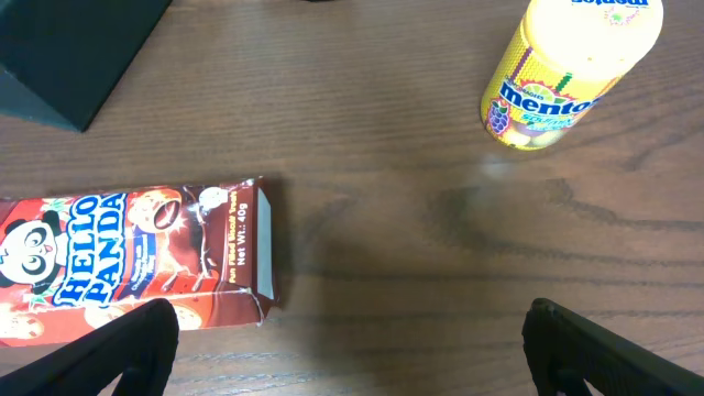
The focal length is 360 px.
Query: how far do I still have to push forward to be even with the yellow bottle
(Unit: inches) Number only.
Result: 3.9
Query: what sideways move puts the gripper in line with the yellow bottle, in inches?
Result: right: 4.0
Query: left or right of the gripper, the red snack bag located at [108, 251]?
Result: left
